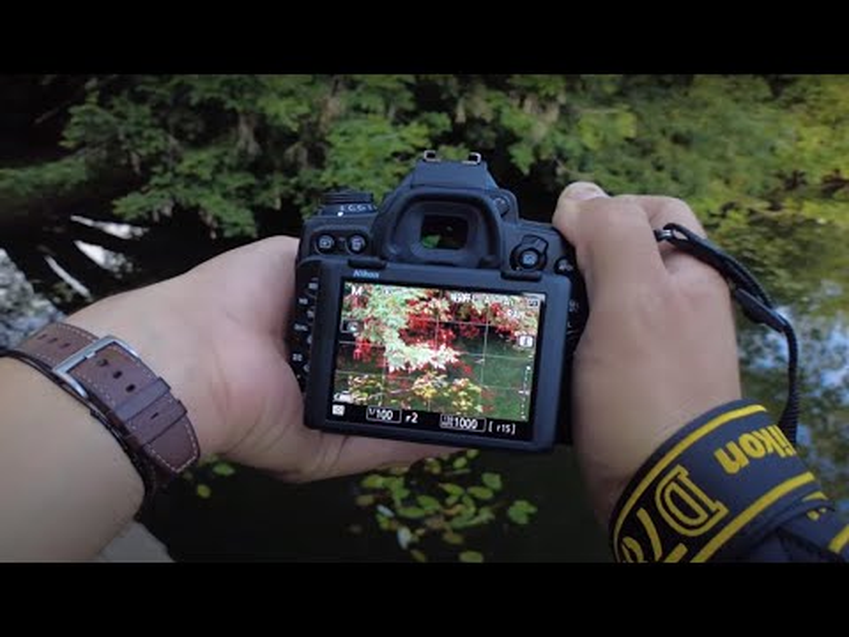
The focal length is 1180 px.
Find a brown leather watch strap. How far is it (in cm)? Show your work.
Location: (119, 397)
Endpoints: (43, 328), (191, 464)
Span in the image = √((191 − 43)² + (464 − 328)²) = 201 px
Real span ≈ 6.5 cm
Depth = focal length × real span ÷ span in the image = 1180 × 6.5 ÷ 201 = 38.2 cm
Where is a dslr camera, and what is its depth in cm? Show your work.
Location: (437, 314)
Endpoints: (303, 243), (568, 384)
Span in the image = √((568 − 303)² + (384 − 243)²) = 300 px
Real span ≈ 10.2 cm
Depth = focal length × real span ÷ span in the image = 1180 × 10.2 ÷ 300 = 40.1 cm
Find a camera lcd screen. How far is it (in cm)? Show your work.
Location: (437, 360)
Endpoints: (336, 353), (535, 367)
Span in the image = √((535 − 336)² + (367 − 353)²) = 199 px
Real span ≈ 6.7 cm
Depth = focal length × real span ÷ span in the image = 1180 × 6.7 ÷ 199 = 39.7 cm
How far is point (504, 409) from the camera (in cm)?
39.8
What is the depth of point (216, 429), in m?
0.410
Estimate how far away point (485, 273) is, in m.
0.402
